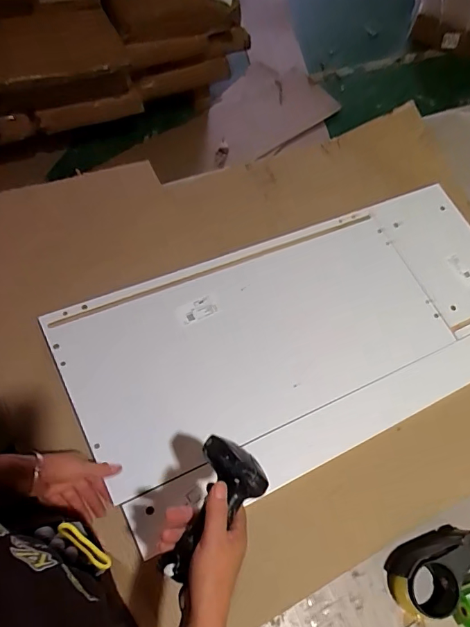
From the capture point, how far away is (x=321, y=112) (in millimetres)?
2295

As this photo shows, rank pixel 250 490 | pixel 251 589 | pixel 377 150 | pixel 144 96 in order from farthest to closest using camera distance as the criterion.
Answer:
pixel 144 96 > pixel 377 150 > pixel 251 589 > pixel 250 490

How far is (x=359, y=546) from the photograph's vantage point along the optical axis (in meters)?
0.62

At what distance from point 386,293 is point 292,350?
9.00 inches

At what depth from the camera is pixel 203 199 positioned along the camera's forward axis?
94.9 centimetres

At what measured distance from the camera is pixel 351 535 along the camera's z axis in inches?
24.71

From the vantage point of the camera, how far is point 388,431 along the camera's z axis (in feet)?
2.29

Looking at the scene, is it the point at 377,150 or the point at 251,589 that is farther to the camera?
the point at 377,150

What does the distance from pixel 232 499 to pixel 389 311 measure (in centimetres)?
51.6

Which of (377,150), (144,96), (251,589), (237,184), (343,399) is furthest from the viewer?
(144,96)

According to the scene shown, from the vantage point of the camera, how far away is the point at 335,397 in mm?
694

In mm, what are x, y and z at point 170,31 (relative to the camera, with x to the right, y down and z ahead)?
(-230, -1009, 1787)

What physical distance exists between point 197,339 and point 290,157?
484 millimetres

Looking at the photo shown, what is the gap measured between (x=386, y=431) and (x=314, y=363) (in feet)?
0.55

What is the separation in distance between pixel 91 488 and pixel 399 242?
713 mm

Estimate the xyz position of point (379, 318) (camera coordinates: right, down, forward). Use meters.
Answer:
(0.265, 0.014, 0.784)

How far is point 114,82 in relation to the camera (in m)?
1.76

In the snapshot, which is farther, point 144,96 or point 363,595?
point 144,96

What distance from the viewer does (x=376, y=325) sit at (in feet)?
2.55

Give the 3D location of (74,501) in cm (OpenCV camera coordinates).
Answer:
(-22.8, 26.8, 59.0)

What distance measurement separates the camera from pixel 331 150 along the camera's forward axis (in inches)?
40.33

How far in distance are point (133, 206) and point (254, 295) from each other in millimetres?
342

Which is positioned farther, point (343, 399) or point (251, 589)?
point (343, 399)
